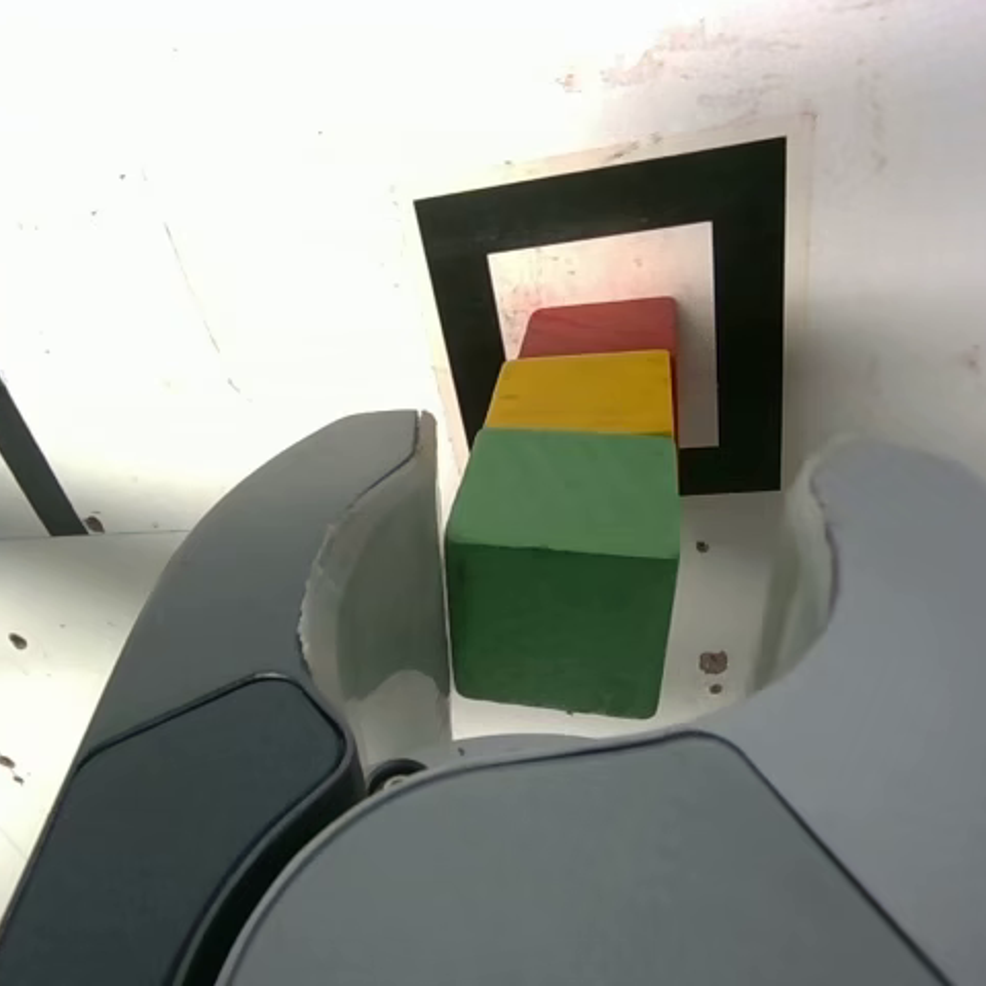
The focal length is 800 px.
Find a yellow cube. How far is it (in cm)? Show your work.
Position in the image: (604, 391)
Edge pixels: (494, 394), (670, 394)
Span in pixels = 670 - 494 = 176 px
Real span ≈ 3.9 cm
Depth = focal length * real span / span in pixels = 800 * 3.9 / 176 = 17.7 cm
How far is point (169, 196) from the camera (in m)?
0.240
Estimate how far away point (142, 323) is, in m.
0.268
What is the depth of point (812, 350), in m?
0.225
